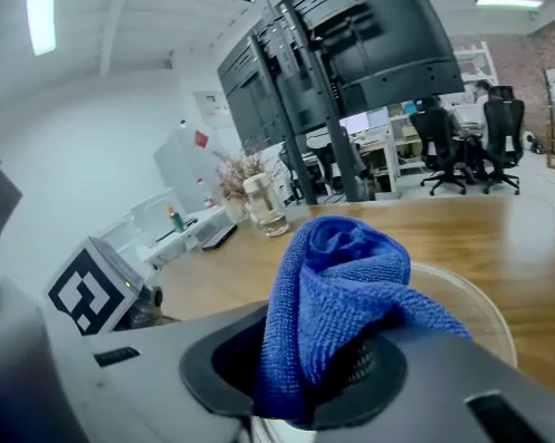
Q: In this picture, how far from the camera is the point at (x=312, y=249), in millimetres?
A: 99 mm.
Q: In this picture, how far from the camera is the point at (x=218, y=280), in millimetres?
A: 353 mm.
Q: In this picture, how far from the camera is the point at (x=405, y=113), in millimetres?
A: 1866 mm.
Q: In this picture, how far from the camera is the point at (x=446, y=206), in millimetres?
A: 244 mm.
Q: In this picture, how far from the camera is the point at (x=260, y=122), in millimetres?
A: 851 mm.
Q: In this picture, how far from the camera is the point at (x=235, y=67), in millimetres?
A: 785 mm.
